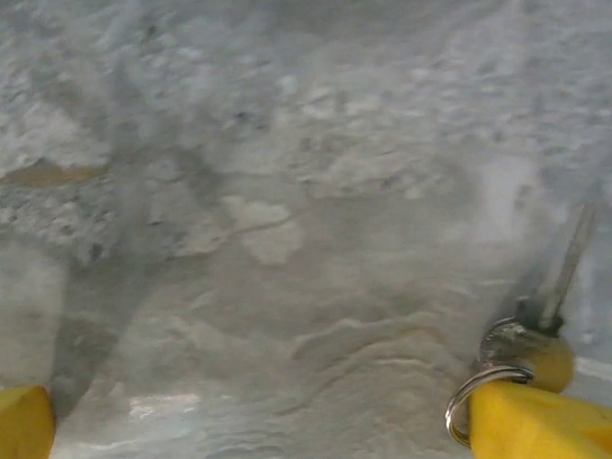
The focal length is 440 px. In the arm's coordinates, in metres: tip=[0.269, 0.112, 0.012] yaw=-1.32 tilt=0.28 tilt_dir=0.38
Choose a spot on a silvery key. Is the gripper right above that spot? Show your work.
Silvery key: at (568, 268)
Spot straight below the gripper: (258, 404)
Offset right in the image ≈ 0.064 m
Offset up in the image ≈ 0.029 m
Image right, in the arm's axes = (cos(yaw), sin(yaw)) = (cos(-1.32), sin(-1.32)) = (0.248, -0.969)
Image up, in the arm's axes = (-sin(yaw), cos(yaw)) = (0.969, 0.248)
Move = offset right × image right + offset up × image up = 0.064 × (0.248, -0.969) + 0.029 × (0.969, 0.248) = (0.044, -0.055) m
Target = tip + move = (0.269, 0.112) + (0.044, -0.055) = (0.313, 0.057) m
Length of the move = √(0.044² + (-0.055)²) = 0.070 m
Lined up (within 0.02 m)? 0.070 ≥ 0.02, so no
